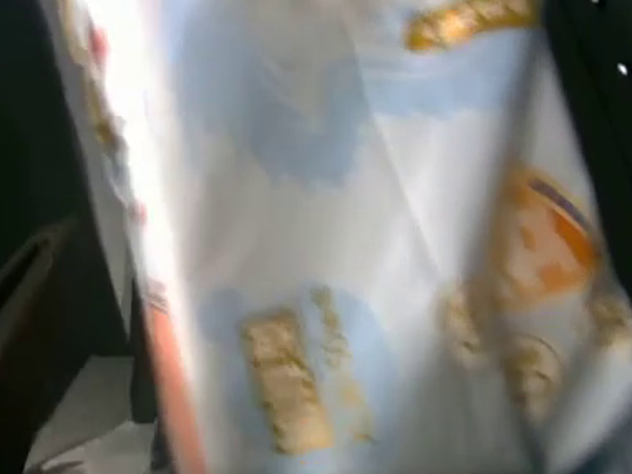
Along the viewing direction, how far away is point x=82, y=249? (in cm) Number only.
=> 15.7
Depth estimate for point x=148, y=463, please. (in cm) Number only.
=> 15.5
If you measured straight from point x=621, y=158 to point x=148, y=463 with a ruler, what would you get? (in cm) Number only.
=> 19.4
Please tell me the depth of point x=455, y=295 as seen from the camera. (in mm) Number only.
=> 73
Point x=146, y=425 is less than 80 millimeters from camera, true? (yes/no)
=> No.
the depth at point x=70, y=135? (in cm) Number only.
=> 15.9
